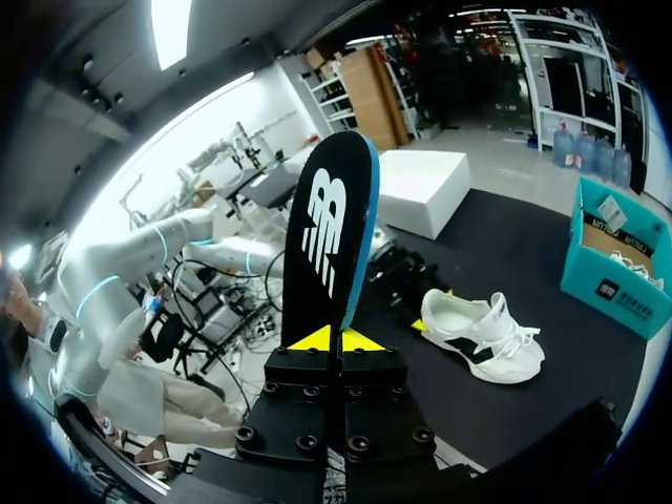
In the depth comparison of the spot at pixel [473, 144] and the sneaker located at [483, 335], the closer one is the sneaker located at [483, 335].
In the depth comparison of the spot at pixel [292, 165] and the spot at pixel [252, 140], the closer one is the spot at pixel [292, 165].
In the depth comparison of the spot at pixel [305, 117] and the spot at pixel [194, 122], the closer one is the spot at pixel [194, 122].
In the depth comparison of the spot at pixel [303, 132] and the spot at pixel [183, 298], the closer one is the spot at pixel [183, 298].
